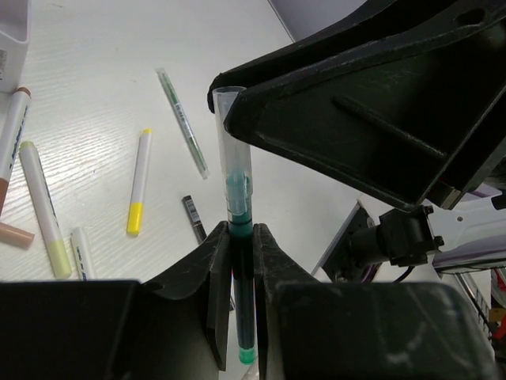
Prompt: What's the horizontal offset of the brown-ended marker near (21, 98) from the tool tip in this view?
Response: Something like 8.0 inches to the left.

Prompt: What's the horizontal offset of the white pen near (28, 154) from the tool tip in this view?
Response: Something like 7.6 inches to the left.

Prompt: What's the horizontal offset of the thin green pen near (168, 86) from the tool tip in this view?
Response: Something like 4.2 inches to the left.

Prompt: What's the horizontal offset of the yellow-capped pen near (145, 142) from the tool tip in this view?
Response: Something like 4.6 inches to the left.

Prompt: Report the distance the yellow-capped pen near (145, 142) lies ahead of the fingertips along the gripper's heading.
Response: Something like 7.3 inches.

